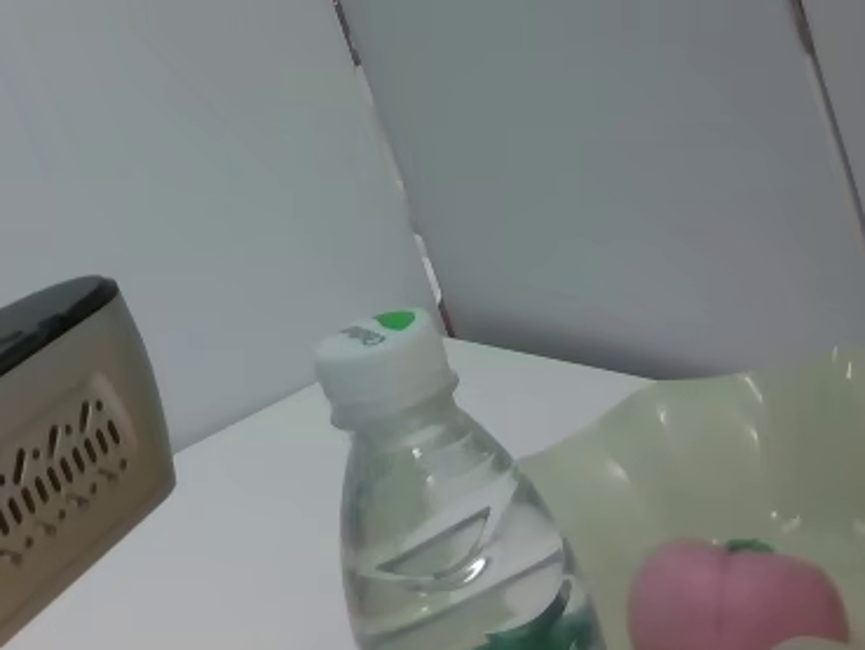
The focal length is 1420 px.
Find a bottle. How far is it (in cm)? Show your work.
Position in the image: (451, 543)
Edge pixels: (340, 548), (543, 497)
Apparent span = sqrt((543 - 340)**2 + (548 - 497)**2) = 209 px
Actual span ~ 5.3 cm
Depth = focal length * actual span / apparent span = 1420 * 5.3 / 209 = 36.0 cm
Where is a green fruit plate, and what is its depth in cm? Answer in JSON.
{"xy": [798, 437], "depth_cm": 54.5}
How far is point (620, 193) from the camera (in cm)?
72.7
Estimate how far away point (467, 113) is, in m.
0.83
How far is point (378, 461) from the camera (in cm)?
35.0
